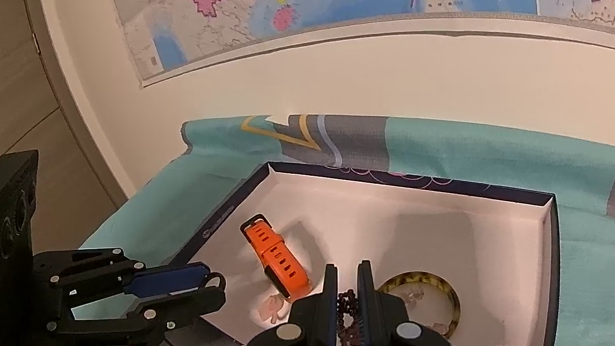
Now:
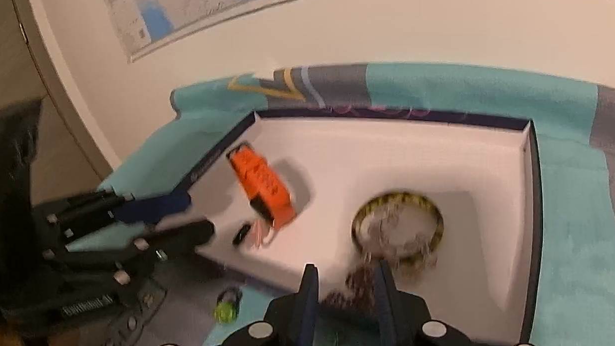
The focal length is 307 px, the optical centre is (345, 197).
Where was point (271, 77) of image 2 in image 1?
[286, 122]
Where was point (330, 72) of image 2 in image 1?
[347, 123]
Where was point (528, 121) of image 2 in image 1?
[550, 195]
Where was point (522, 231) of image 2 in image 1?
[535, 316]
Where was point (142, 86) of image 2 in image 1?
[154, 113]
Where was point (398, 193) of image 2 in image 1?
[416, 274]
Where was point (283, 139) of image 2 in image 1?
[298, 195]
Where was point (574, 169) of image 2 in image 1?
[591, 244]
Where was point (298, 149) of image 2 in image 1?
[313, 209]
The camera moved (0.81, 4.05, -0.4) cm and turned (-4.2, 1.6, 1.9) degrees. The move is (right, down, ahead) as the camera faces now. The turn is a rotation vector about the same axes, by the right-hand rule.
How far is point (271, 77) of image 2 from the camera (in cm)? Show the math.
In image 1: (286, 122)
Lens distortion: too large to triangulate
Depth by eye ≈ 39.8 cm
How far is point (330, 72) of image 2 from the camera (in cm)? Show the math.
In image 1: (347, 123)
Lens distortion: too large to triangulate
Depth by eye ≈ 35.5 cm
